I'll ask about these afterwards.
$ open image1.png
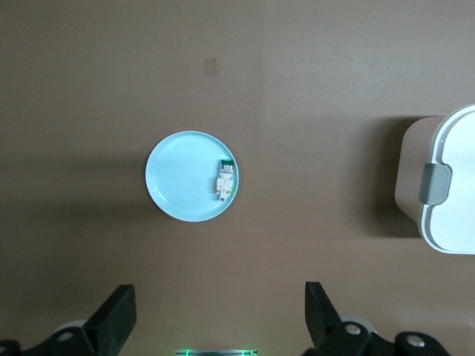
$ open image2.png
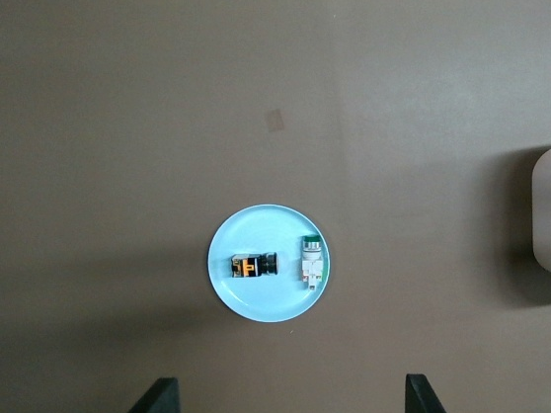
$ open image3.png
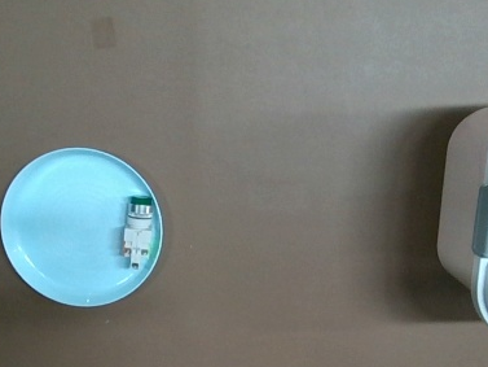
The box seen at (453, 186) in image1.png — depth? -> Approximately 43.9 centimeters.
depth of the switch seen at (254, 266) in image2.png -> I'd estimate 56.5 centimeters.
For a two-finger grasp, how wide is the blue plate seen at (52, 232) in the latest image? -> Probably around 18.6 centimeters.
